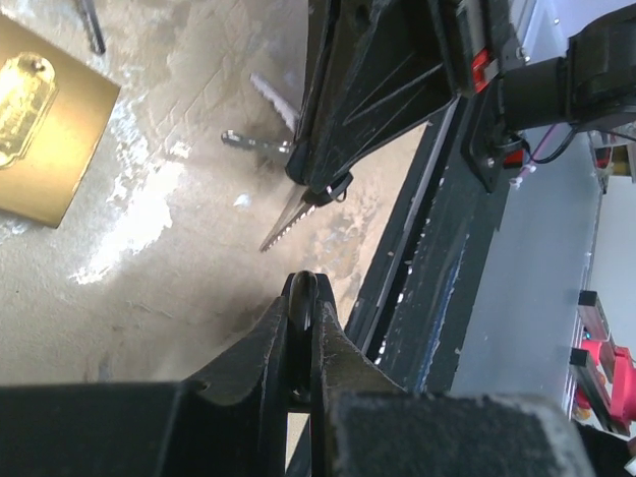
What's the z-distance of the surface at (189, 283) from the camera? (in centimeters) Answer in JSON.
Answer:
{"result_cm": 17.9}
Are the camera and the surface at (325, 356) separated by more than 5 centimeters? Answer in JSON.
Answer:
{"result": true}
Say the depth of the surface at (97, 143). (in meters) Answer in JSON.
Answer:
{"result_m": 0.137}
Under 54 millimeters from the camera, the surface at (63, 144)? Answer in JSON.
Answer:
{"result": false}
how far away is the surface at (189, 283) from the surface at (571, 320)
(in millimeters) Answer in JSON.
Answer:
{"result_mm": 700}
